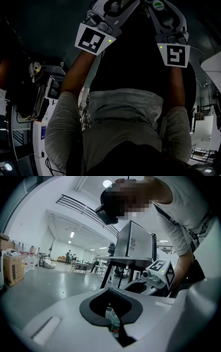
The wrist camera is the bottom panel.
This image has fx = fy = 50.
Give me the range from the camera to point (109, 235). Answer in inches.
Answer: 134.1 inches
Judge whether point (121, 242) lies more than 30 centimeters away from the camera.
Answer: yep
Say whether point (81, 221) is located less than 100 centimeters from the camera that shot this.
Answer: nope
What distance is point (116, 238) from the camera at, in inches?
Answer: 155.8 inches
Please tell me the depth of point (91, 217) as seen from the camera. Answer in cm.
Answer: 242.8 centimeters
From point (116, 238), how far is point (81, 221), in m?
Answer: 2.800 meters
